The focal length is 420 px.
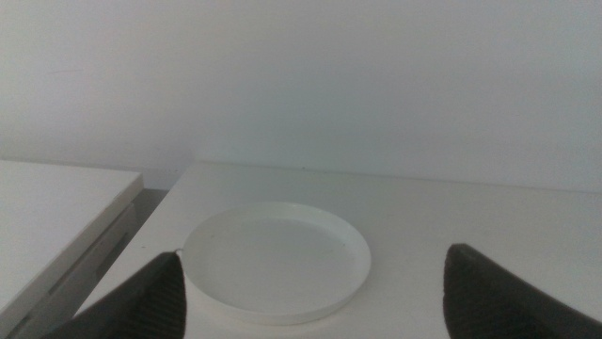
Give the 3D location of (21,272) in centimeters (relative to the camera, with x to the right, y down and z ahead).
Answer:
(-26.5, 9.4, 39.7)

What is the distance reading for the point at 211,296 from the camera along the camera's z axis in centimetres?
37.8

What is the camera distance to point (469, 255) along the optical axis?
10.7 cm

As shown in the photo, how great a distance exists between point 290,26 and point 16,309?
0.43m

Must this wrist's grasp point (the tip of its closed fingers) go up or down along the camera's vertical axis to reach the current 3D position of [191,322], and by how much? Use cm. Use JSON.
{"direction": "down", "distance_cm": 9.6}

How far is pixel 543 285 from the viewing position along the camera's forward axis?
42.2cm

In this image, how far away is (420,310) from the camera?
38.2 cm

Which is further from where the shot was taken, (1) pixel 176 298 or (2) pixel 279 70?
(2) pixel 279 70

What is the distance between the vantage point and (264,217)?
49.7cm

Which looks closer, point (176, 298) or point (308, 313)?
point (176, 298)

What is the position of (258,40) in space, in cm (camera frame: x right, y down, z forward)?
(-6.4, -17.6, 57.4)

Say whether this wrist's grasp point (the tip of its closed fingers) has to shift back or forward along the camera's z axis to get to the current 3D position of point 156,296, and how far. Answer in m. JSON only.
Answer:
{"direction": "back", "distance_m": 0.021}

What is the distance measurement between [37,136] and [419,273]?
0.60m

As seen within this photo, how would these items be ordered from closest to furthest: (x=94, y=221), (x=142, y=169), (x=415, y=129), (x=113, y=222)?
(x=94, y=221), (x=113, y=222), (x=415, y=129), (x=142, y=169)

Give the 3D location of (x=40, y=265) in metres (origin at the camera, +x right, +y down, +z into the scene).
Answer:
(-0.253, 0.089, 0.408)

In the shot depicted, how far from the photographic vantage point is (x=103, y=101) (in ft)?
2.06

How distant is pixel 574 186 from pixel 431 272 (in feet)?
1.12

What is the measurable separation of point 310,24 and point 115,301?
0.52 meters

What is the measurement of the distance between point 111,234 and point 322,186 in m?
0.28

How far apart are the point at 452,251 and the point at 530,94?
1.805 ft

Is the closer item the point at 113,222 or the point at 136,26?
the point at 113,222

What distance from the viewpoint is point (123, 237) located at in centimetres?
56.3

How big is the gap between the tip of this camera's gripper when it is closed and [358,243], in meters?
0.33

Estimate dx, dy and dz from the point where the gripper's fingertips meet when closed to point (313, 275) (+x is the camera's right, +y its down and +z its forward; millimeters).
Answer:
(4, 72, 293)

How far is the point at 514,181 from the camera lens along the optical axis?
0.63 metres

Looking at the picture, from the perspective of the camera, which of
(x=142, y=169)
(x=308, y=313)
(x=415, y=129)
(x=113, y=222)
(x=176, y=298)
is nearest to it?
(x=176, y=298)

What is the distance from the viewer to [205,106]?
620 millimetres
